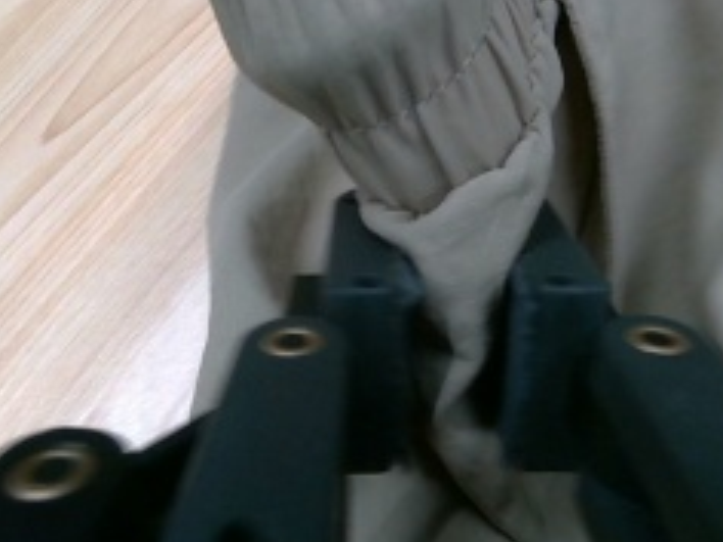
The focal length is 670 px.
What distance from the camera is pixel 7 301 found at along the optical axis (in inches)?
6.19

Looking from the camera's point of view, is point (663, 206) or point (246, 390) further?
point (663, 206)

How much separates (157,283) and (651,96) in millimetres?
114

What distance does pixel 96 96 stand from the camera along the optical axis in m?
0.175

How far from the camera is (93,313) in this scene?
0.497 ft

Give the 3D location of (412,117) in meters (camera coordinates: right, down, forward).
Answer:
(0.007, -0.020, 0.085)

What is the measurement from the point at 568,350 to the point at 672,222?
5.6 cm

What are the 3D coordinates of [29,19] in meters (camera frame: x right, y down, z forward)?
(-0.094, -0.071, 0.190)

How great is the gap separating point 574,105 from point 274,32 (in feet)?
0.249

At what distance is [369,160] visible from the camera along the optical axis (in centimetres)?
8.9

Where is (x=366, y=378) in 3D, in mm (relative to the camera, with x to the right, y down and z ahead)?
(1, 14, 86)

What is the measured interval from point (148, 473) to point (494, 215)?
0.175ft

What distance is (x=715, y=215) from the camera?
12.0 centimetres

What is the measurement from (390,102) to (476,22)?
0.015 metres

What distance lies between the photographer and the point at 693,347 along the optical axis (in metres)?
0.074

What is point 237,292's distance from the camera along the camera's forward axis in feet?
0.448

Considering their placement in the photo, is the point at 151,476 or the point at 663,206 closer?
the point at 151,476

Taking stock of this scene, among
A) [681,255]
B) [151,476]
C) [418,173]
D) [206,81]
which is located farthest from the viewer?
[206,81]

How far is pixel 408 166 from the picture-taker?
0.292ft

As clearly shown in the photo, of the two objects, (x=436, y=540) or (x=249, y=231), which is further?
(x=249, y=231)

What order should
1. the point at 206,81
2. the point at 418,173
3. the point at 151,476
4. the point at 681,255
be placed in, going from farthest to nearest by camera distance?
the point at 206,81, the point at 681,255, the point at 418,173, the point at 151,476

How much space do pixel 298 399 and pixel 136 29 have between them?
147mm

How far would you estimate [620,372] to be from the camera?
0.231 ft
